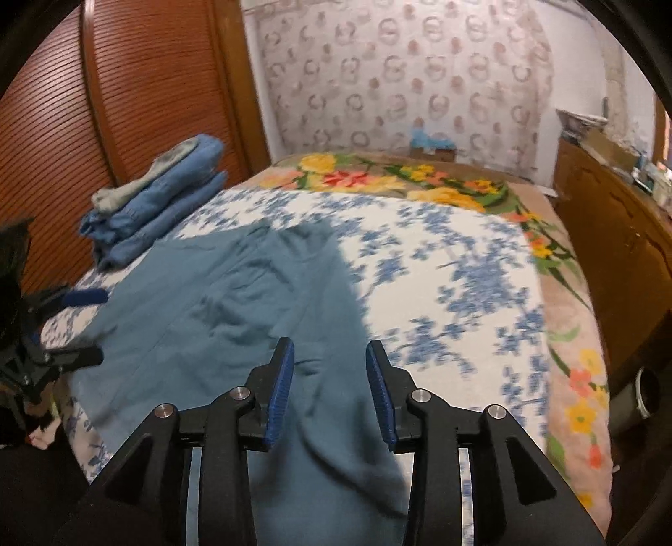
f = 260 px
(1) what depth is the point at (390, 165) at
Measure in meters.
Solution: Around 1.175 metres.
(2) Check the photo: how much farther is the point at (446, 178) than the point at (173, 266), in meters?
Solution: Around 0.735 metres.
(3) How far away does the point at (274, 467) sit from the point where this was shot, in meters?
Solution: Around 0.120 metres.
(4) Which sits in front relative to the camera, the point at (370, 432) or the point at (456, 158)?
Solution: The point at (370, 432).
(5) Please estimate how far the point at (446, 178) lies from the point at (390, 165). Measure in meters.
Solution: Around 0.293 metres.
